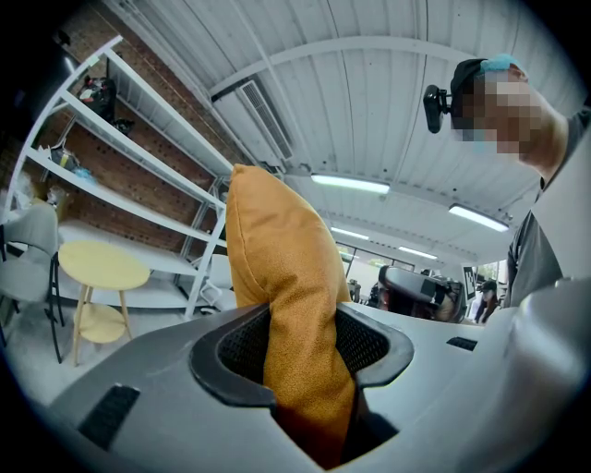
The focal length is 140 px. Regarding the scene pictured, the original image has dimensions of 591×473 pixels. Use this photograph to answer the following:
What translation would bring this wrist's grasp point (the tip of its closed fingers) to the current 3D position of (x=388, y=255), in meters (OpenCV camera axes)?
(3.555, 0.741, 4.863)

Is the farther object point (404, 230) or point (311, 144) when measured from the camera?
point (404, 230)

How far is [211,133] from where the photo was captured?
1.591 metres

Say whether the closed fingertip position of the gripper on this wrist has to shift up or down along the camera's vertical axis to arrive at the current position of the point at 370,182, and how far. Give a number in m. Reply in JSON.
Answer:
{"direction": "up", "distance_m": 0.812}

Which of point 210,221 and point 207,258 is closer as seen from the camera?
point 207,258

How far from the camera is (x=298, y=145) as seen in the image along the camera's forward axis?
2.112 m

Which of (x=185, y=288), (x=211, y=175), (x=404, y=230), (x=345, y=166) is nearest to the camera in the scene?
(x=185, y=288)

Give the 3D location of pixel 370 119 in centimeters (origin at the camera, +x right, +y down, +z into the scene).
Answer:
(84.2, -135.2, 124.4)

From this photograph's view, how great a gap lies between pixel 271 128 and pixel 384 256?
561.7cm

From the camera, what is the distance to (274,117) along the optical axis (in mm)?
1502

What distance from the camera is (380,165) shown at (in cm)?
183.4

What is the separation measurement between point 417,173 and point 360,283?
4.552m

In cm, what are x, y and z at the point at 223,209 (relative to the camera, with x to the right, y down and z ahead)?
(-91.7, -32.0, 156.6)

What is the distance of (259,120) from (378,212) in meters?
3.104

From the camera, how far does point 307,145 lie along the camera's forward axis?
80.56 inches

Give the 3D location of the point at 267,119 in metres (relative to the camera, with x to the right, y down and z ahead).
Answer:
(-0.412, -1.537, 1.518)

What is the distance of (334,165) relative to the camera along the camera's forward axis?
2285mm

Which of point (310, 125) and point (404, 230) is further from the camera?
point (404, 230)

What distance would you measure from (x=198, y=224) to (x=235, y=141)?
58.49 inches

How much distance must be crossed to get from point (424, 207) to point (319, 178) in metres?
2.138

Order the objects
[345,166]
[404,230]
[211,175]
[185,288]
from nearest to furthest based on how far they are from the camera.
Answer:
[185,288], [211,175], [345,166], [404,230]

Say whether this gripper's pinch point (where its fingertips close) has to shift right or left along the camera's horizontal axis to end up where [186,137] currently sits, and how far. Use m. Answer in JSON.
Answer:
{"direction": "left", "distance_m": 1.129}

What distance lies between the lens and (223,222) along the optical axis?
1.549 m

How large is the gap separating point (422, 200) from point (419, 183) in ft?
0.930

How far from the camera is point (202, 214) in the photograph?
5.991 ft

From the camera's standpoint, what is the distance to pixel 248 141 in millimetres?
1923

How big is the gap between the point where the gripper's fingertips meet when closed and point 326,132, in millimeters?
2204
